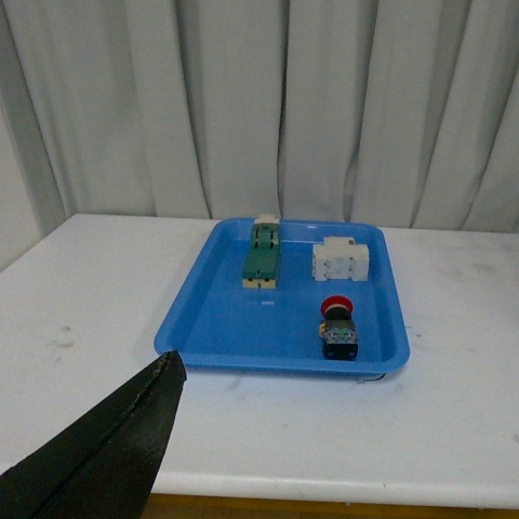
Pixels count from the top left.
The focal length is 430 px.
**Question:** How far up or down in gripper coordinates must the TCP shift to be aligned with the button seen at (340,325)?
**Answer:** Down: 0.218 m.

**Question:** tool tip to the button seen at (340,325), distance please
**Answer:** About 0.364 m.

